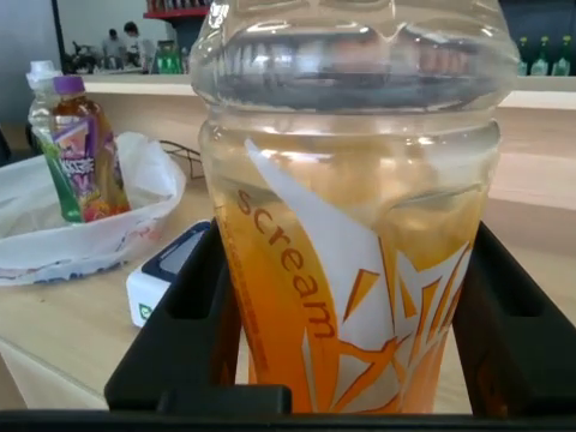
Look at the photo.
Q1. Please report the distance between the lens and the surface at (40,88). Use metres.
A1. 0.52 metres

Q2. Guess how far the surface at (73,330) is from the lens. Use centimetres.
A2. 41 centimetres

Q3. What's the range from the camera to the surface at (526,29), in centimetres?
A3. 170 centimetres

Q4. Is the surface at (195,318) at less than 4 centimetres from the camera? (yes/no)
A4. no

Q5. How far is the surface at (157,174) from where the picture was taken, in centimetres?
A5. 54 centimetres

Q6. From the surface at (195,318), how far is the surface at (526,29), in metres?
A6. 2.13 metres

